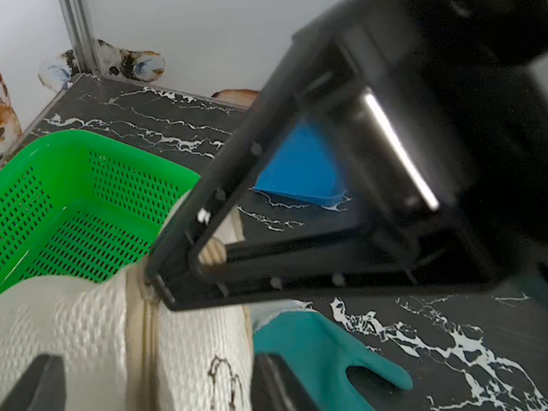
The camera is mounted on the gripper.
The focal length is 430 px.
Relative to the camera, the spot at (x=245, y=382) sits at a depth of 5.8 in.
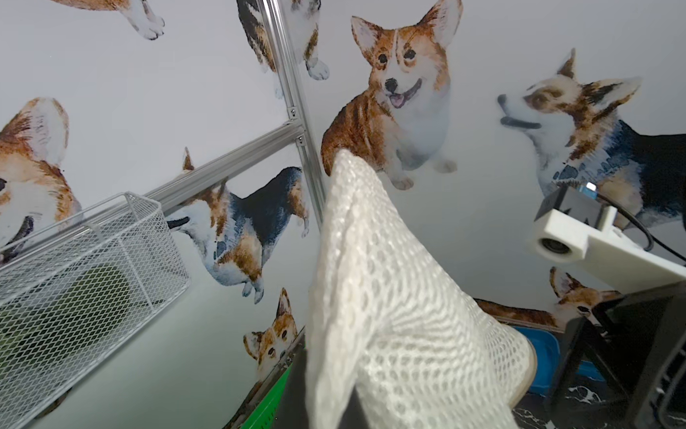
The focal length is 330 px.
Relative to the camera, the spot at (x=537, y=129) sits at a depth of 22.3 in.
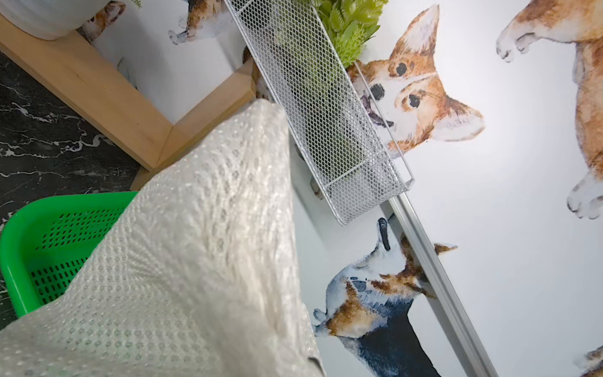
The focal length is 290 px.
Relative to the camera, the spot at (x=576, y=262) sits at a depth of 18.3 in.
